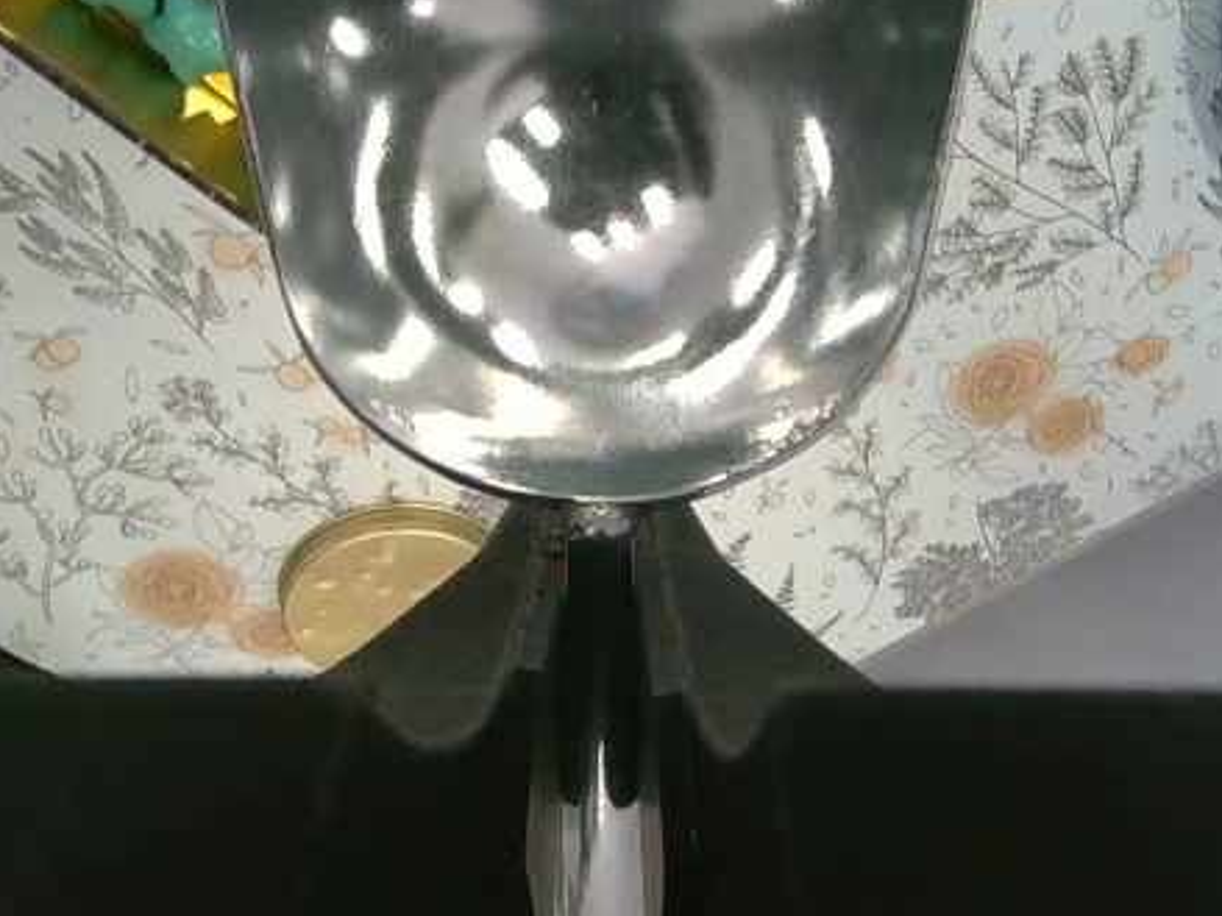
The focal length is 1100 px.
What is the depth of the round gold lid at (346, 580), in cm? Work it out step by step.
Real size ≈ 7.4 cm
Edges: (284, 629), (443, 506)
Size in pixels = √((443 - 284)² + (629 - 506)²) = 201 px
Distance from the camera = focal length · real size / size in pixels = 1100 · 7.4 / 201 = 40.5 cm
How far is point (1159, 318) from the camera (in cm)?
39.2
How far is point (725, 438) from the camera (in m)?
0.104
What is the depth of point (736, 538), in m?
0.420
